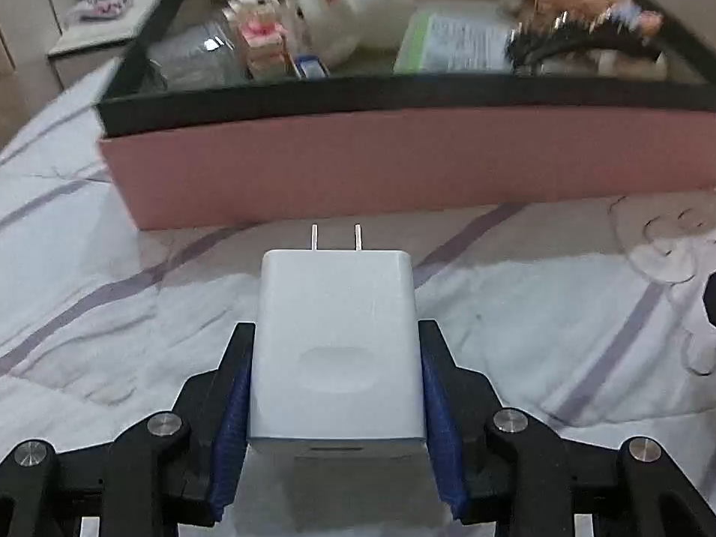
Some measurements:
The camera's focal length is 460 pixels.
The real-world width of the white charger @ column 335, row 373 is close to 3.6 centimetres.
The white charger @ column 335, row 373 lies at roughly 9.4 centimetres from the camera.
